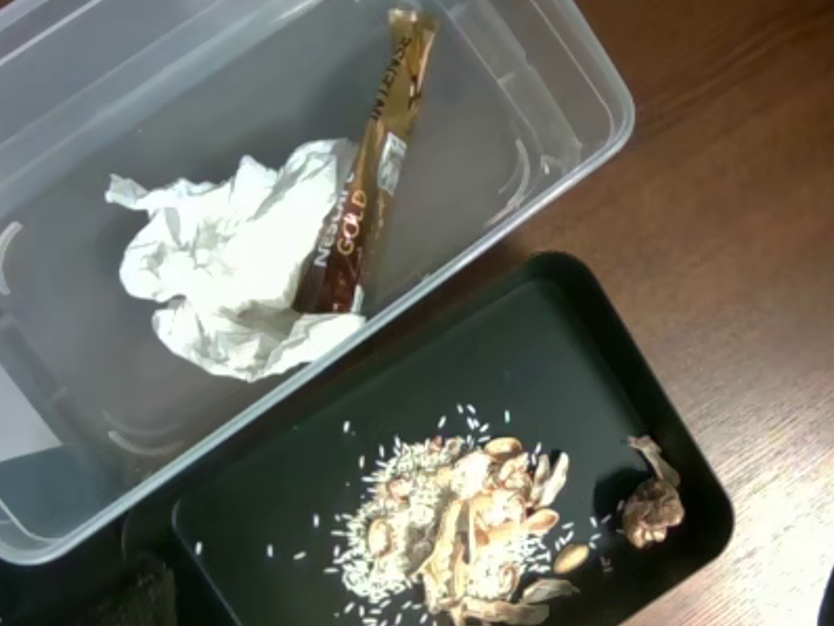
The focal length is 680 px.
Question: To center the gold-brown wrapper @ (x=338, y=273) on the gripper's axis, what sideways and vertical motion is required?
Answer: Left 77 mm, down 36 mm.

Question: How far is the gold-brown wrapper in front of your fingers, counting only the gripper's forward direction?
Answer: 244 mm.

